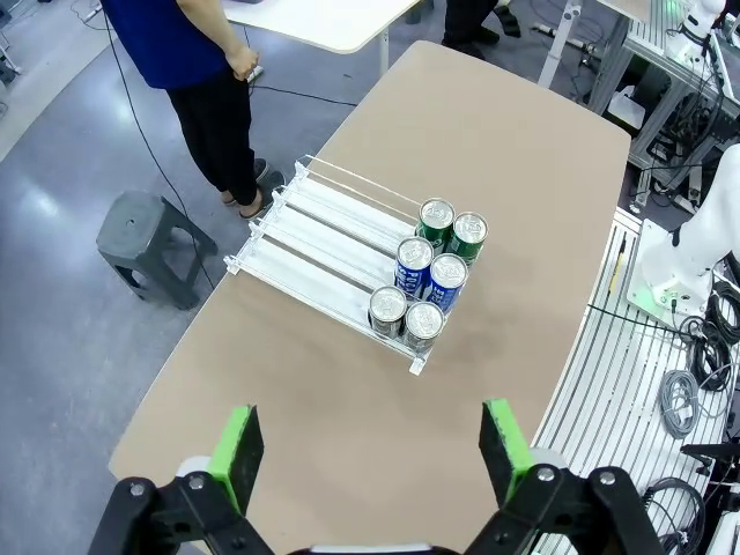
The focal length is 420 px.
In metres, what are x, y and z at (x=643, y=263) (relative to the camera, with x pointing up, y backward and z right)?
(0.042, -0.841, 0.644)

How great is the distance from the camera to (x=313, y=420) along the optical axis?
62.5 centimetres

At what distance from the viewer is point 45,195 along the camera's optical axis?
1890mm

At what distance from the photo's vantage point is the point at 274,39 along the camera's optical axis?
2.283 m

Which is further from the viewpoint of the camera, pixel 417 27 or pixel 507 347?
pixel 417 27

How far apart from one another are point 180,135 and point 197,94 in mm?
1076

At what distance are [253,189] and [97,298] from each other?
0.914 m

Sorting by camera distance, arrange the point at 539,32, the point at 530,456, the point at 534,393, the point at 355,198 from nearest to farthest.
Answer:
the point at 530,456 → the point at 534,393 → the point at 355,198 → the point at 539,32

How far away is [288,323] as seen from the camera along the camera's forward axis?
0.683 m

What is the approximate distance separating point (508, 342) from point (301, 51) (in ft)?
7.390

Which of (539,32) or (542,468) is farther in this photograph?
(539,32)

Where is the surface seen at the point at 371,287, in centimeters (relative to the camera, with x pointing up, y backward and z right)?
(-1.1, -69.7, 0.1)

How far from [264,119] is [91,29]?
1992 millimetres

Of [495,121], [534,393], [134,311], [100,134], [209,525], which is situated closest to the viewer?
[209,525]

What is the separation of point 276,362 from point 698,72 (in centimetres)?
186.6

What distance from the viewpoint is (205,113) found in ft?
3.775

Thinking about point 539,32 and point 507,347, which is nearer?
point 507,347

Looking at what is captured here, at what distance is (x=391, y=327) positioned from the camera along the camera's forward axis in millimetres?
582

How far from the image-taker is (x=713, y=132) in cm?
132.2

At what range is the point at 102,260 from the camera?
1.719 metres

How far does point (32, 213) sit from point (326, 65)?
195.4 cm

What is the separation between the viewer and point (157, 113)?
2053 mm

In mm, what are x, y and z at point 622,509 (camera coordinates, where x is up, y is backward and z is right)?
(-55, -76, 60)
